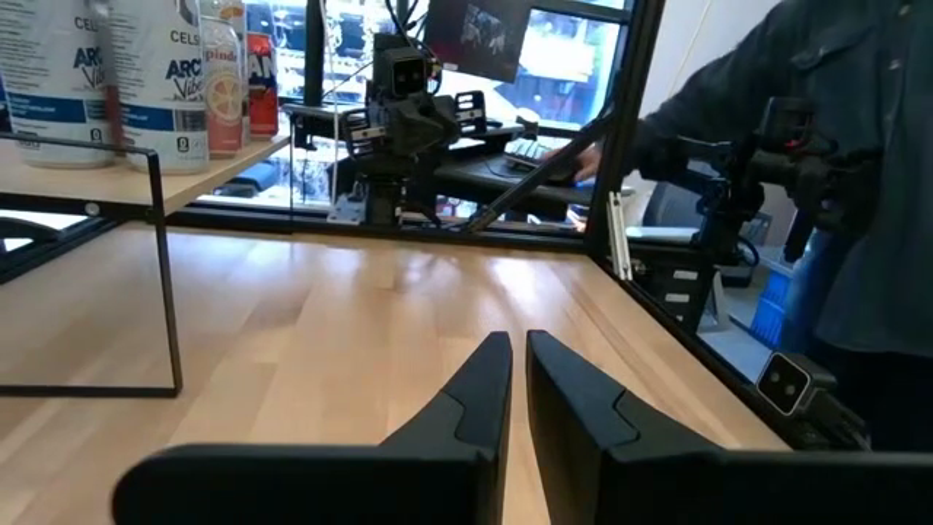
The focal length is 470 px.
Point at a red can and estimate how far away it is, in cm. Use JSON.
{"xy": [260, 50], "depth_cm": 55.0}
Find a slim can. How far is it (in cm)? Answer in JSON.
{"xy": [222, 45], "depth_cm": 42.1}
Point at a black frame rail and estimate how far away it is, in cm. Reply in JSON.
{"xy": [15, 201], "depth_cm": 28.1}
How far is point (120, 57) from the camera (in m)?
0.34
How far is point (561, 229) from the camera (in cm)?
85.9
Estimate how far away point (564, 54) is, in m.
2.01
